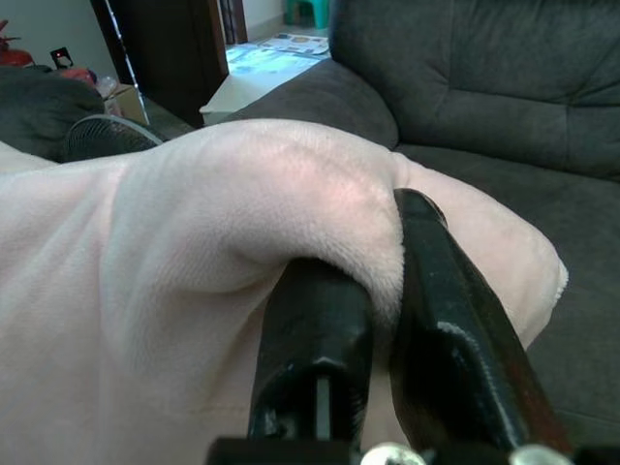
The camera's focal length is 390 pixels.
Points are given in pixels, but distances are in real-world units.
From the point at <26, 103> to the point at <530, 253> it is 100 centimeters.
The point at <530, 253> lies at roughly 10 centimeters from the camera.
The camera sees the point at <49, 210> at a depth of 11 centimeters.
